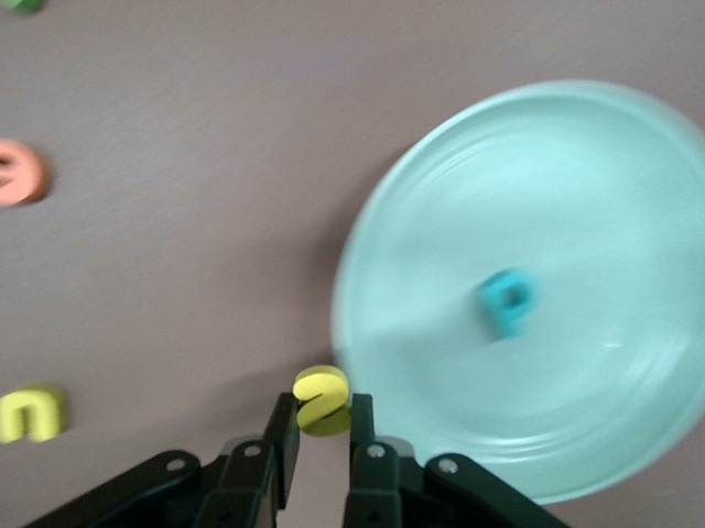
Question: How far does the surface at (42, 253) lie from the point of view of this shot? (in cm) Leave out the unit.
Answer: 19.0

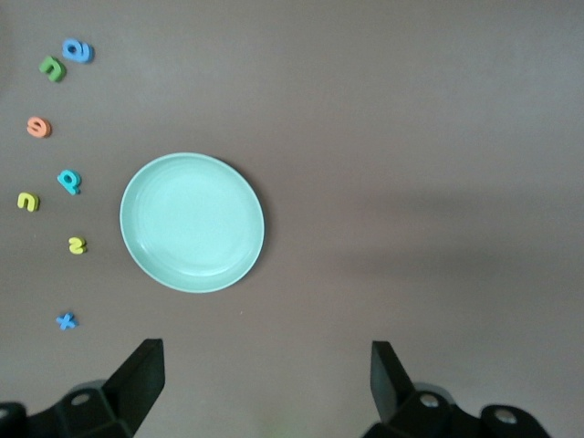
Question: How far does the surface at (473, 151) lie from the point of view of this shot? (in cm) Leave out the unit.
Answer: 46.5

